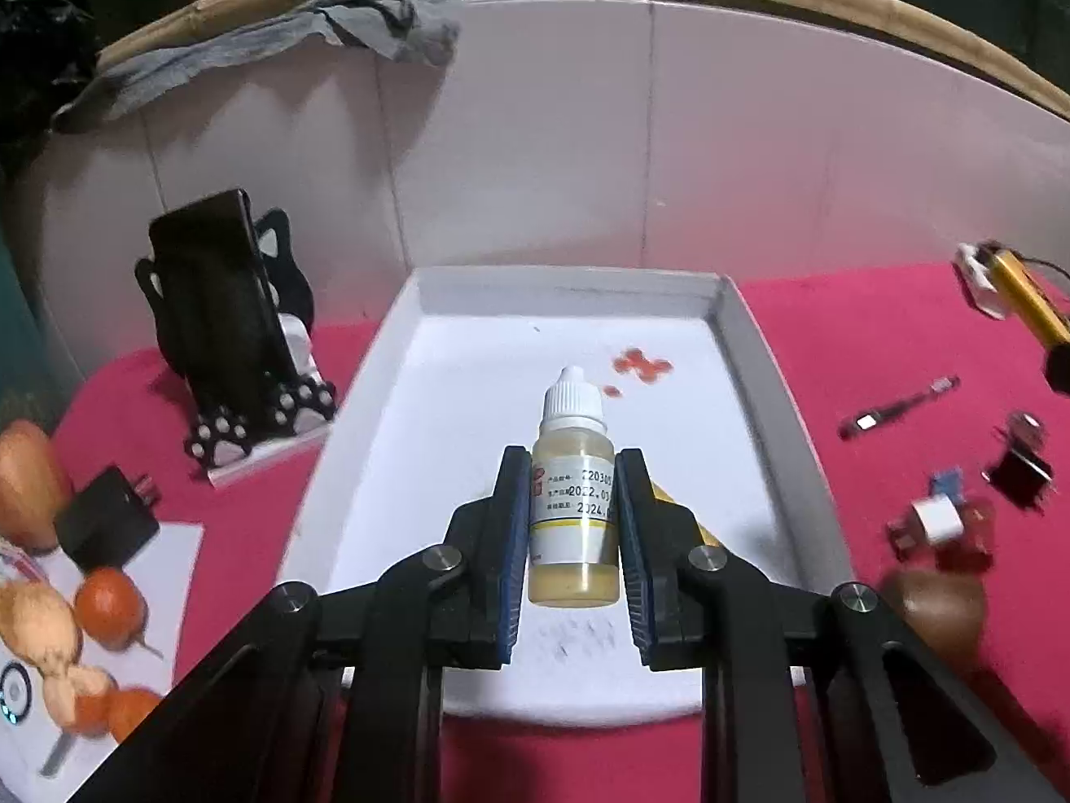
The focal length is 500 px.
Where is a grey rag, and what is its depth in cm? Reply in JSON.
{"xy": [381, 21], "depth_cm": 26.6}
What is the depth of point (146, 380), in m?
0.321
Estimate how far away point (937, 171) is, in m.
0.433
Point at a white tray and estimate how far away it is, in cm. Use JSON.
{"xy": [780, 400], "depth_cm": 28.1}
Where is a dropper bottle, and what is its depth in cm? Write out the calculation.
Position in the image: (574, 506)
Endpoints: (532, 487), (612, 487)
Apparent size = 612 - 532 = 80 px
Actual size ≈ 1.8 cm
Depth = focal length * actual size / apparent size = 500 * 1.8 / 80 = 11.2 cm
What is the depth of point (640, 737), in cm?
16.2
